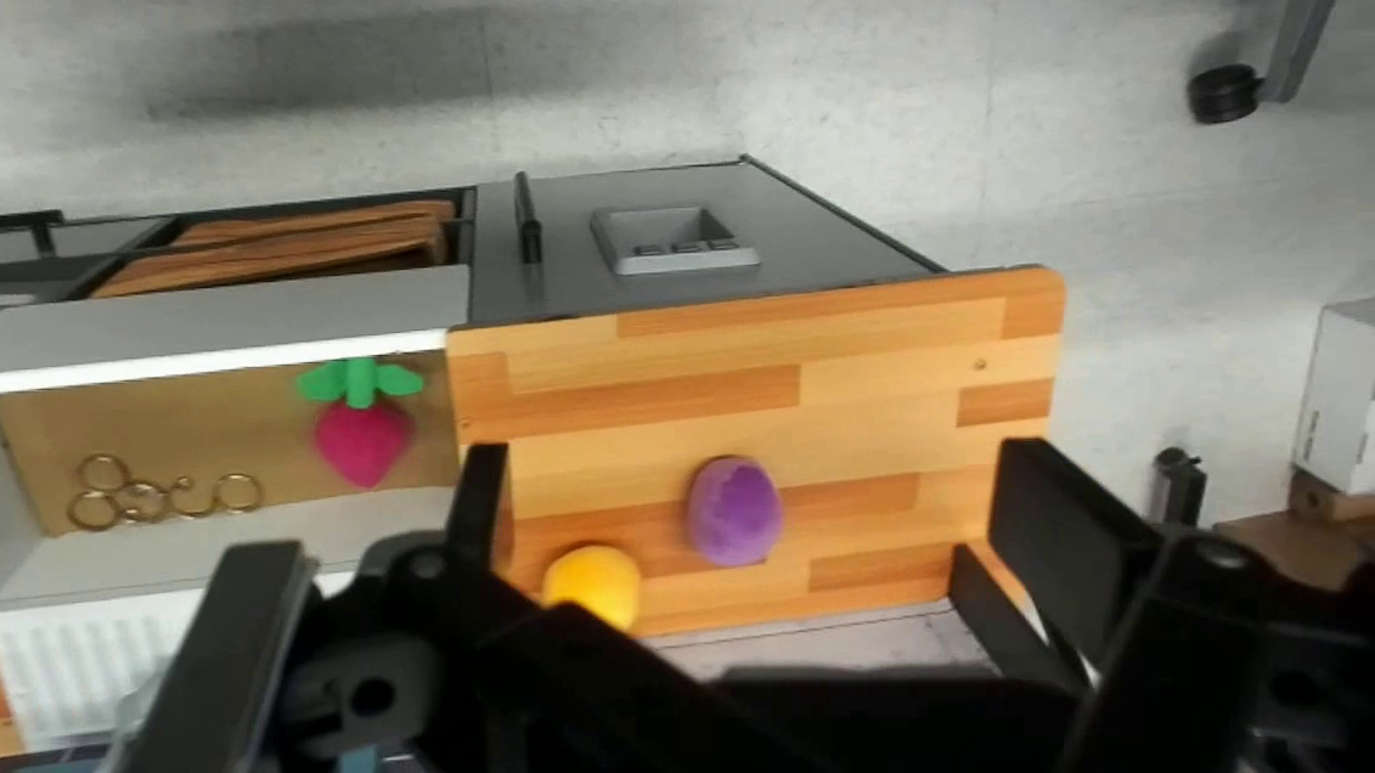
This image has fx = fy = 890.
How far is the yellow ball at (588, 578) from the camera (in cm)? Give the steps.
Actual span ≈ 6.2 cm
Edge pixels: (550, 566), (639, 596)
Span in the image = √((639 − 550)² + (596 − 566)²) = 94 px
Depth = focal length × actual span / span in the image = 890 × 6.2 / 94 = 58.7 cm
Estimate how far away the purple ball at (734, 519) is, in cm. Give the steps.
Actual span ≈ 7.0 cm
Edge pixels: (734, 457), (734, 565)
Span in the image = 565 − 457 = 108 px
Depth = focal length × actual span / span in the image = 890 × 7.0 / 108 = 57.7 cm
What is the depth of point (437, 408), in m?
0.64
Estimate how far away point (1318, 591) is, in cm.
12.0
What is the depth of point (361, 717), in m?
0.12
